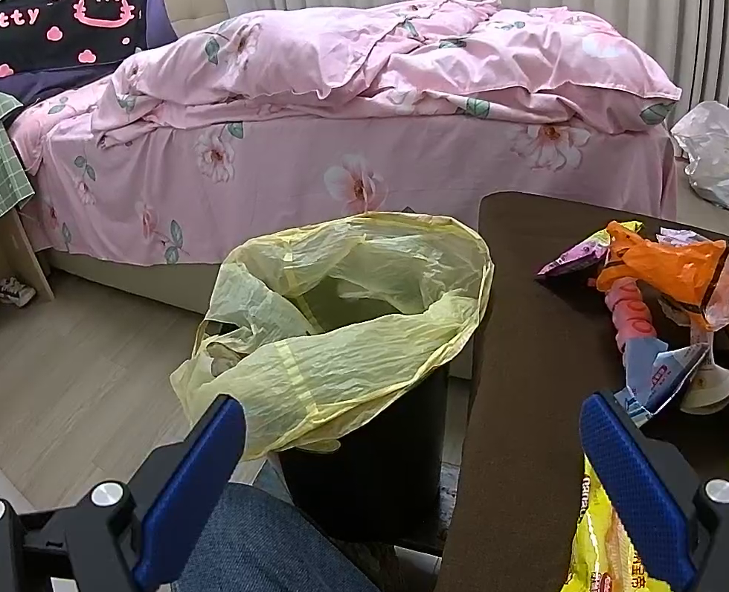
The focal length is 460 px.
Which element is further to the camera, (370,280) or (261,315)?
(370,280)

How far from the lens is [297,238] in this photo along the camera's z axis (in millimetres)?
450

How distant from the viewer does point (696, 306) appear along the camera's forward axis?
0.210 m

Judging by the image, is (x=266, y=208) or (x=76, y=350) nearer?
(x=266, y=208)

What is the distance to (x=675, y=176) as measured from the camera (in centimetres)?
56.5

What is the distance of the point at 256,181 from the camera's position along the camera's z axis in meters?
0.823

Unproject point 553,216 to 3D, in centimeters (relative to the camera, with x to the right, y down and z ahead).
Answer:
(21.4, -9.0, 48.4)

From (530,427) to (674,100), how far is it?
1.429 ft

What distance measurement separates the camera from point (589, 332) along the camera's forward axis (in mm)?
331

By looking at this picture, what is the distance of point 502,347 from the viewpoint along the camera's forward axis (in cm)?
32.8

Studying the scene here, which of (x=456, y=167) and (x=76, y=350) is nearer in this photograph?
(x=456, y=167)

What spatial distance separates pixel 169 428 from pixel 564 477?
927mm

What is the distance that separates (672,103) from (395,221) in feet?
1.240

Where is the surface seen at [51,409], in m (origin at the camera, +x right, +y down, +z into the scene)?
(-0.860, 0.312, 1.006)

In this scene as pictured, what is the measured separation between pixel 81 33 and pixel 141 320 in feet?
4.115

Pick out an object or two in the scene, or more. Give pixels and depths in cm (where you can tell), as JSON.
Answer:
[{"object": "dark brown table", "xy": [510, 369], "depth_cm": 30.9}, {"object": "yellow bag", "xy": [340, 312]}, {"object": "yellow snack wrapper", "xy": [607, 579], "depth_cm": 16.6}]

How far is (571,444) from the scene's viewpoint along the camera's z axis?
253 millimetres

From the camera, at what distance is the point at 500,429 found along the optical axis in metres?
0.270
